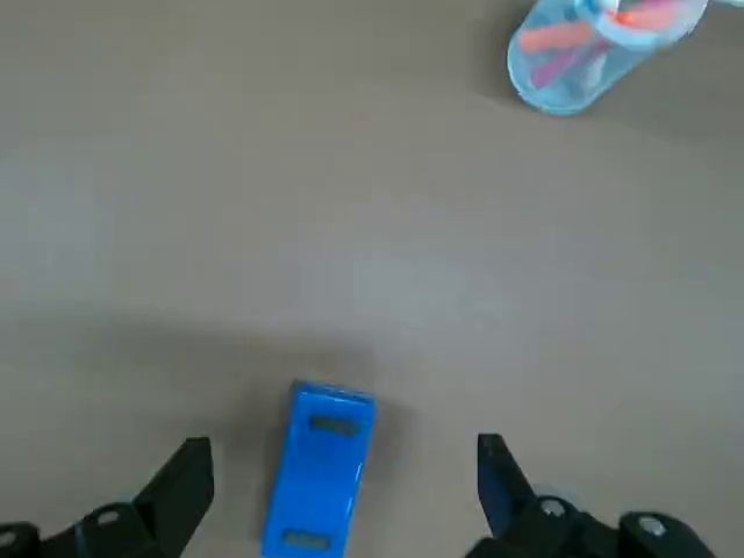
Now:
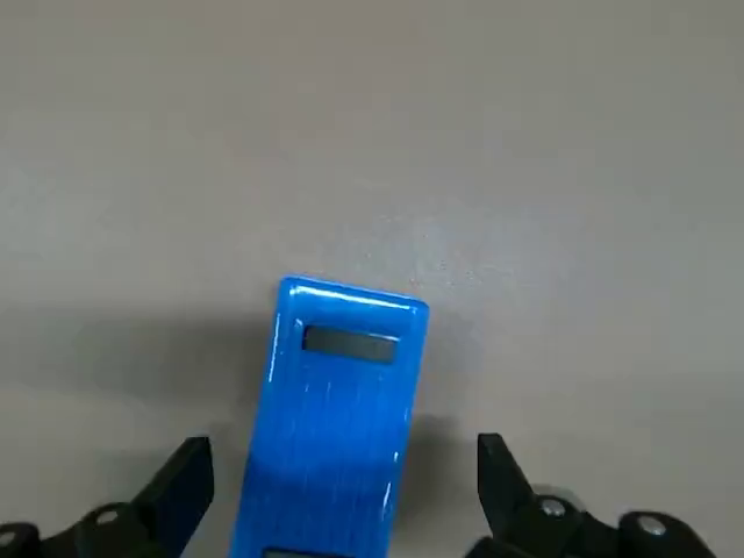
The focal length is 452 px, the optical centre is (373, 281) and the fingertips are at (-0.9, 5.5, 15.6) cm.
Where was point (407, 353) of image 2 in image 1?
[363, 431]
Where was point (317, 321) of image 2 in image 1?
[316, 413]
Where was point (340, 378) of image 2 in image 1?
[328, 444]
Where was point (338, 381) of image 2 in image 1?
[325, 445]
